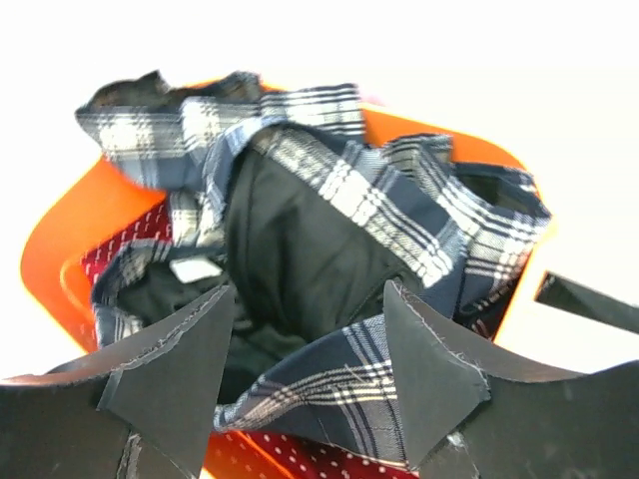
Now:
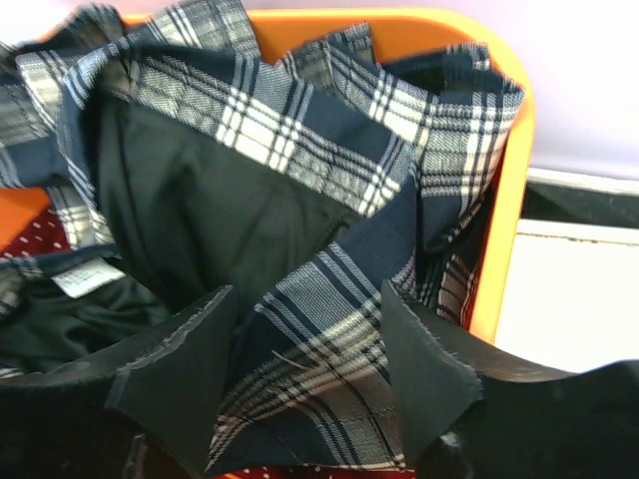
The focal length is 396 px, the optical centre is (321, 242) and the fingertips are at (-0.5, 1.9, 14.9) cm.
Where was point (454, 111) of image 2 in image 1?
[500, 219]
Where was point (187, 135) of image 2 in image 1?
[300, 186]
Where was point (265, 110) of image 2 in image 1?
[359, 179]
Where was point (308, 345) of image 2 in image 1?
[371, 367]
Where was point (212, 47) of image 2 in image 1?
[328, 123]
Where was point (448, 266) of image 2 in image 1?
[473, 327]
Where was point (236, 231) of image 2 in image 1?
[317, 261]
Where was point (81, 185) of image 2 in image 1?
[218, 202]
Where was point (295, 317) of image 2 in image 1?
[368, 344]
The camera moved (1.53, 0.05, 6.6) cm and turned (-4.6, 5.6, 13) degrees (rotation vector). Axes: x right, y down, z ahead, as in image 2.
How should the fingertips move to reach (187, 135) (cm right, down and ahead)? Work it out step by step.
In image 1: (300, 186)
Lens distortion: small
With the camera's turn undone = (300, 186) rotated by (4.6, -5.6, -13) degrees = (244, 163)
Shift in x = 244 - 187 = 57 px
Pixels from centre = 244 - 321 = -77 px
Depth = (focal length × move right - pixels from centre × move ahead) / shift = (396 × 1.53 - (-77) × 6.6) / 57 = (605.88 - (-508.2)) / 57 = 1114.08 / 57 = 19.5 cm
Right of the camera = (x - centre x) × depth / focal length = (187 - 321) × 19.5 / 396 = -6.6 cm
Down from the camera = (y - centre y) × depth / focal length = (135 - 242) × 19.5 / 396 = -5.3 cm
From the fingertips = (right, down, depth) - fingertips = (-6.6, -5.3, 19.5) - (-0.5, 1.9, 14.9) = (-6.1, -7.2, 4.6) cm
Would closing now pinch that exact spot? no
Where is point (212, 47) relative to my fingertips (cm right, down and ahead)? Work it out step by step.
In image 1: (328, 123)
Lens distortion: small
With the camera's turn undone = (328, 123) rotated by (4.6, -5.6, -13) degrees = (258, 93)
Shift in x = 258 - 212 = 46 px
Pixels from centre = 258 - 321 = -63 px
Depth = (focal length × move right - pixels from centre × move ahead) / shift = (396 × 1.53 - (-63) × 6.6) / 46 = (605.88 - (-415.8)) / 46 = 1021.68 / 46 = 22.2 cm
Right of the camera ≈ -6.2 cm
Down from the camera ≈ -11.1 cm
From the fingertips = (right, down, depth) - fingertips = (-6.2, -11.1, 22.2) - (-0.5, 1.9, 14.9) = (-5.7, -13.0, 7.3) cm
Would closing now pinch that exact spot? no
